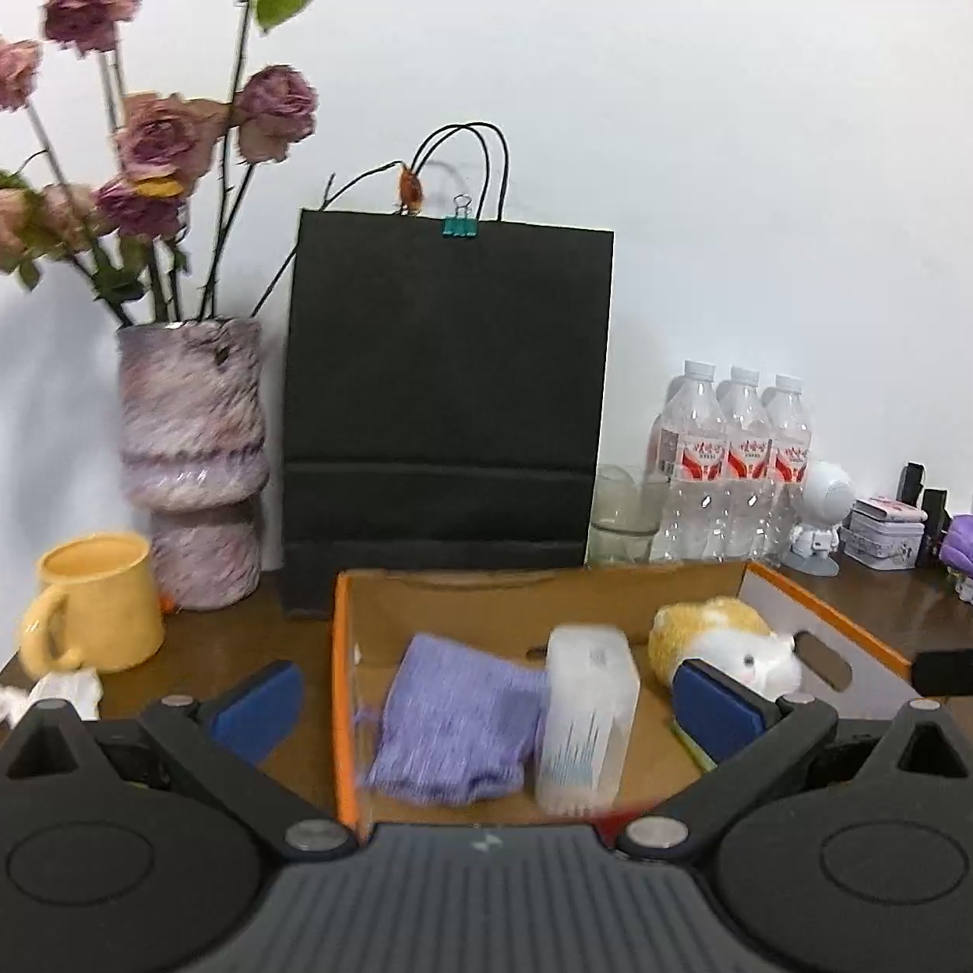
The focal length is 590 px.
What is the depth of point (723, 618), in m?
0.378
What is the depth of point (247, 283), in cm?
48.6
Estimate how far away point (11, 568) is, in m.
0.509
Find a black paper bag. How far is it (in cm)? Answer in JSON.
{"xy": [445, 367], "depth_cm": 44.6}
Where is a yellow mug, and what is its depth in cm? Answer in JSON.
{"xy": [100, 610], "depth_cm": 33.8}
